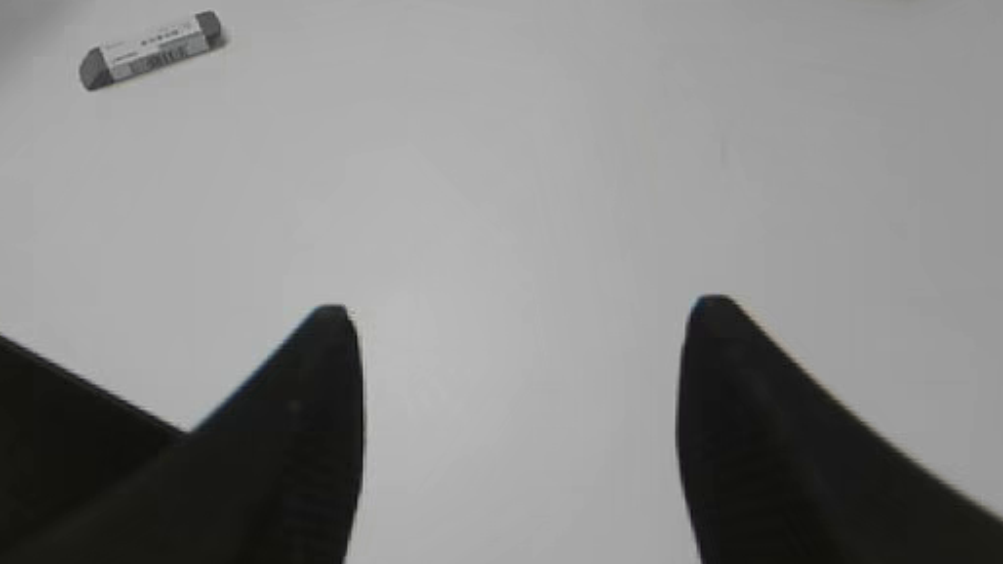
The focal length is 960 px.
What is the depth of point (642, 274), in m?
0.40
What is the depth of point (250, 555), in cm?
7.4
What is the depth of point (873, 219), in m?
0.41
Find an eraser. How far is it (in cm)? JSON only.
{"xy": [153, 49], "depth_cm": 43.8}
